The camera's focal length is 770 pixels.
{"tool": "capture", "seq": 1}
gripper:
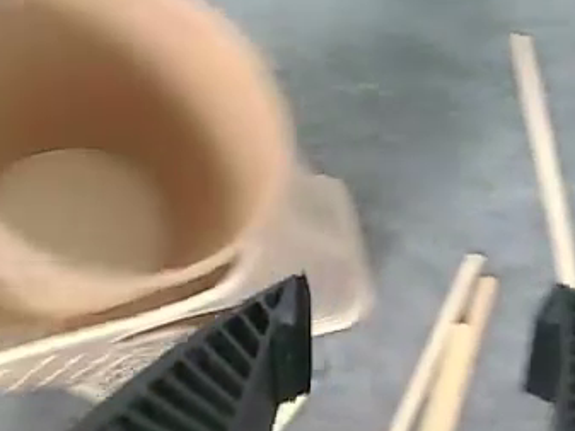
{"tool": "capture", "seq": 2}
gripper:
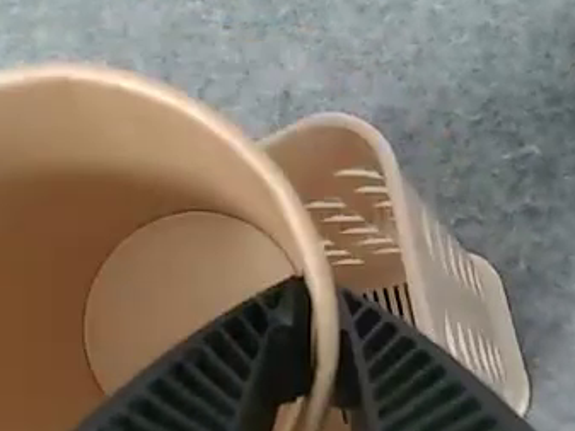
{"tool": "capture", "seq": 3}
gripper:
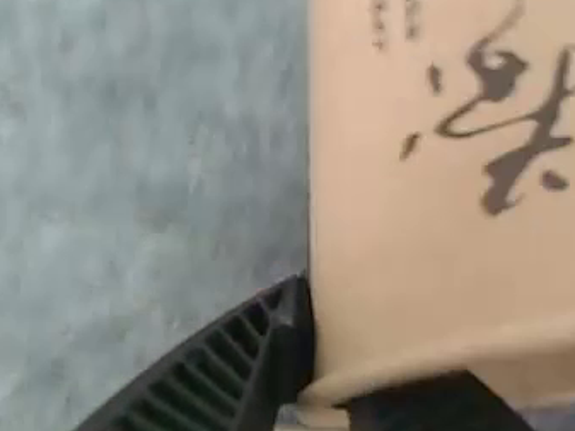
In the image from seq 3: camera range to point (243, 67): 17 cm.
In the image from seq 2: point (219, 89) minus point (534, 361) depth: 9 cm.
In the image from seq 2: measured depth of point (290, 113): 36 cm.
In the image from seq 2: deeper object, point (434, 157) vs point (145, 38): Point (145, 38).
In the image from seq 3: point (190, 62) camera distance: 17 cm.
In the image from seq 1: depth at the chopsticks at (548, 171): 33 cm.
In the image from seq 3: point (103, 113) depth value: 16 cm.
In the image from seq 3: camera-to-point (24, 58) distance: 17 cm.
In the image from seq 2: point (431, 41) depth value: 34 cm.
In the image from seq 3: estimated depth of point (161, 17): 17 cm.
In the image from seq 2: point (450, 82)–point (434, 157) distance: 3 cm.
